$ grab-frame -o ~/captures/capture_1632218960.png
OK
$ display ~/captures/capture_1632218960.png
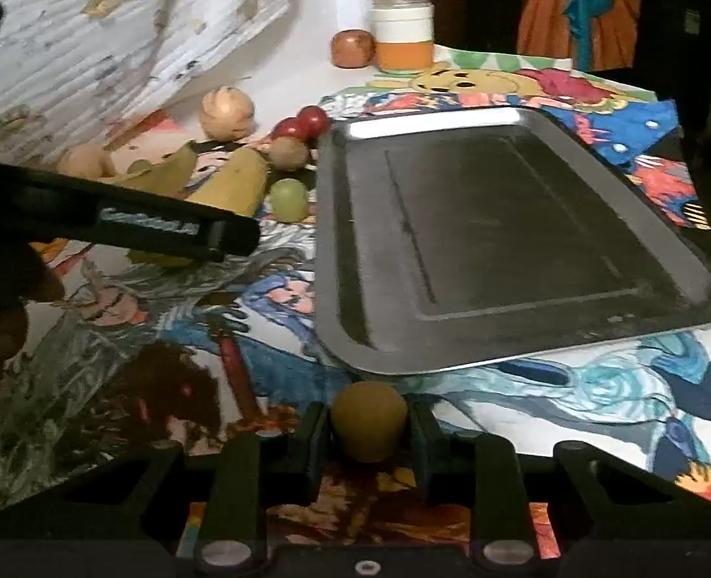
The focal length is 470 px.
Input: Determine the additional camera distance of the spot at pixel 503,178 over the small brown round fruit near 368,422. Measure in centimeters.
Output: 19.2
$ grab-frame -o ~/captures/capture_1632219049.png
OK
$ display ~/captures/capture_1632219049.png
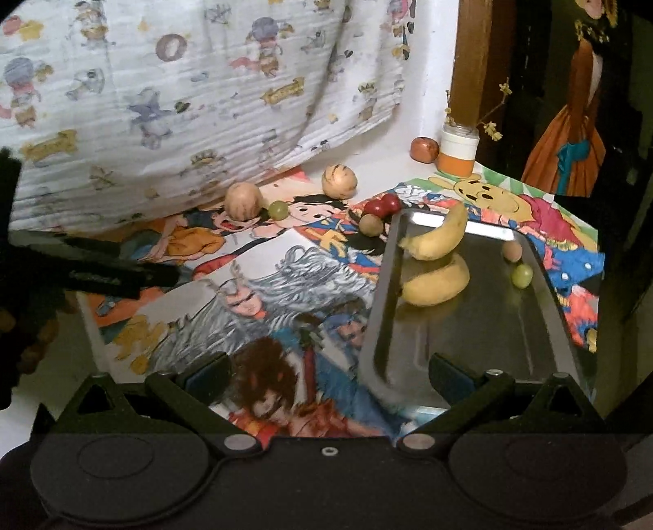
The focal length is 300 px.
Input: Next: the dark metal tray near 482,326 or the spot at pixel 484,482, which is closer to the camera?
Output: spot at pixel 484,482
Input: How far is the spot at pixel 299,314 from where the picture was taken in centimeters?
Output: 26.4
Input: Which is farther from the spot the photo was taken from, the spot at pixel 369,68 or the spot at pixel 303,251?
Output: spot at pixel 369,68
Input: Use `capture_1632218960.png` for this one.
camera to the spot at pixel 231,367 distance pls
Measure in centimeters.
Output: 18.9
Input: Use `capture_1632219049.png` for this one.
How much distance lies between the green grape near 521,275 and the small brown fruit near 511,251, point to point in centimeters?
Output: 5.3
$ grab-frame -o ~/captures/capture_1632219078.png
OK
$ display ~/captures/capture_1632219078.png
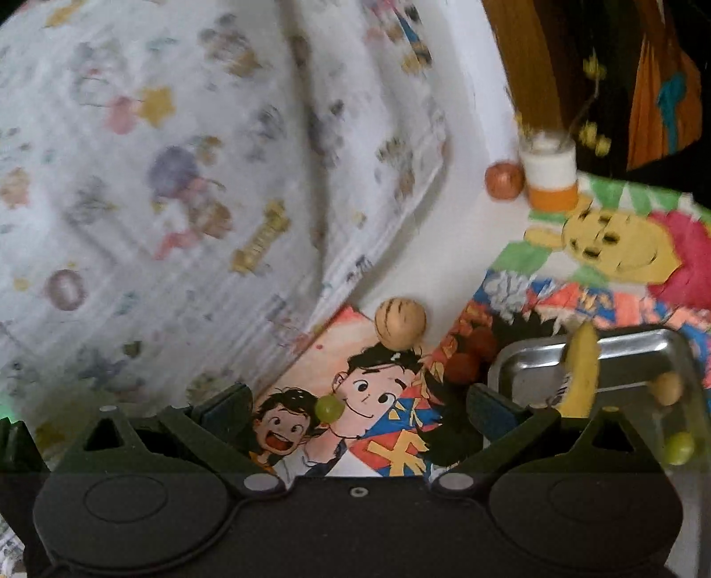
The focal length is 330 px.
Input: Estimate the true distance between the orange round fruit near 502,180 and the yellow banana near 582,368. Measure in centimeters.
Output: 33.6
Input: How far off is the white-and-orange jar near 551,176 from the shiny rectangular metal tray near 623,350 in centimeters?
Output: 25.7
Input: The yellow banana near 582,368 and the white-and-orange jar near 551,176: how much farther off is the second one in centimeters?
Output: 15.6
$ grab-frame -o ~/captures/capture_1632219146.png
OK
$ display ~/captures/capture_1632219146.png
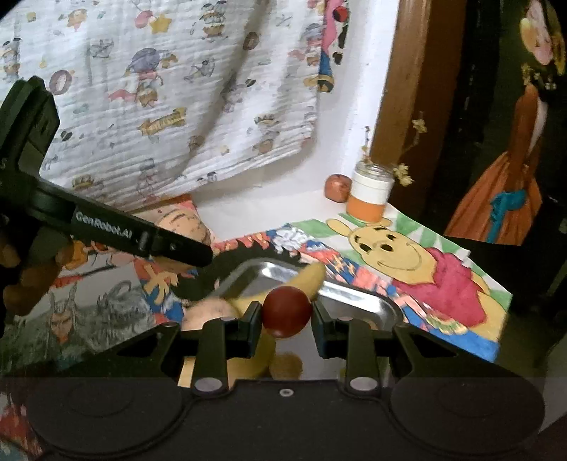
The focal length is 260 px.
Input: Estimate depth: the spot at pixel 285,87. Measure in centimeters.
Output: 39.3
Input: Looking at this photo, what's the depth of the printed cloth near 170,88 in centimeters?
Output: 29.3
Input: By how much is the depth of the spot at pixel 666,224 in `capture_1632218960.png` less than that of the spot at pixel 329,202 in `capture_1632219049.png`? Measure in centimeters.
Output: 21.4
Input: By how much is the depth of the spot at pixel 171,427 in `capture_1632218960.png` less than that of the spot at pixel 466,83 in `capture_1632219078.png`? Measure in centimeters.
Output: 25.8
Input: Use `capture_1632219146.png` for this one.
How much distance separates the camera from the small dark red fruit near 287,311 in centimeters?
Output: 12.9
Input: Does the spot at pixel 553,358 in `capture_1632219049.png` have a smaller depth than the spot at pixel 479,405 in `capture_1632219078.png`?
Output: no
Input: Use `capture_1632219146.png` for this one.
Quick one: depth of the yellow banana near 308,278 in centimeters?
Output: 28.2
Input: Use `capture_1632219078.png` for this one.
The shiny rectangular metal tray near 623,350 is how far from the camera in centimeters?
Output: 22.6
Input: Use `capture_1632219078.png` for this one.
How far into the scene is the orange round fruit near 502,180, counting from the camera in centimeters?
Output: 44.2
